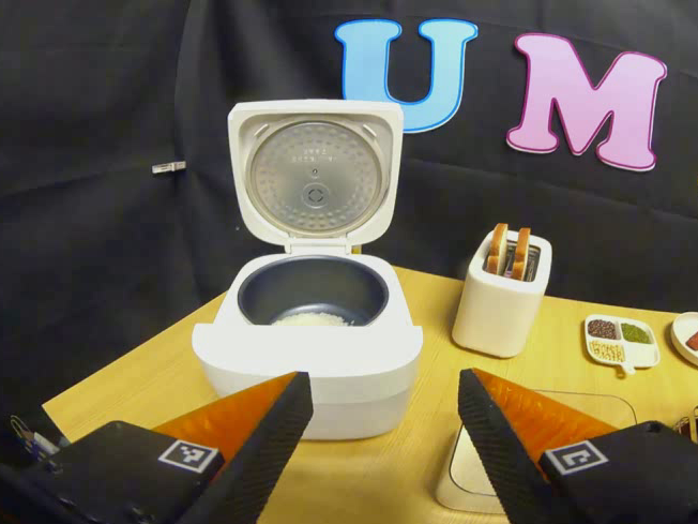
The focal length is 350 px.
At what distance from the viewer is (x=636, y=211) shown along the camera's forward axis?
0.544 meters

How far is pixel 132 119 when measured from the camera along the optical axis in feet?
2.361

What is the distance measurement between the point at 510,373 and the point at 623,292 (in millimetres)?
435

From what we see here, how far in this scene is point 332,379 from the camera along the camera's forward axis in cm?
27.3

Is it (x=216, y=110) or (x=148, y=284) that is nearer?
(x=216, y=110)

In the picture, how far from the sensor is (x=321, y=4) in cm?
61.2

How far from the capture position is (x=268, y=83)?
742 millimetres

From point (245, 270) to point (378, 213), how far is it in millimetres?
223

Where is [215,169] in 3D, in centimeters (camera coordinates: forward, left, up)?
(89.7, 38.9, 28.7)

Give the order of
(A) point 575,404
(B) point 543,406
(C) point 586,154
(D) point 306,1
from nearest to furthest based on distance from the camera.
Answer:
(B) point 543,406, (A) point 575,404, (C) point 586,154, (D) point 306,1

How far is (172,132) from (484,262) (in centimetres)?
92.1

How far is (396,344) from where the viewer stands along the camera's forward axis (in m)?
0.293

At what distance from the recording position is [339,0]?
593mm

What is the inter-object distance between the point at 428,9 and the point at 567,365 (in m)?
0.862

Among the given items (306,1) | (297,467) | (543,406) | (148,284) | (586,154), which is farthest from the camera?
(148,284)

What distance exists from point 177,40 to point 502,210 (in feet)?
3.434

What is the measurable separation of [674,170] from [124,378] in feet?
3.751

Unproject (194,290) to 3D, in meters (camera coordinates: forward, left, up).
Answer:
(1.070, 0.521, -0.122)

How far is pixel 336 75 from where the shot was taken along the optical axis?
0.693 m

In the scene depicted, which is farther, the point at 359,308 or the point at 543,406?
the point at 359,308

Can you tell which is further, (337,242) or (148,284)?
(148,284)

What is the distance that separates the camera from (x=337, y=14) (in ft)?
2.019

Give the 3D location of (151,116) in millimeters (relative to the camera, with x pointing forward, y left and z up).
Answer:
(768, 574, 438)
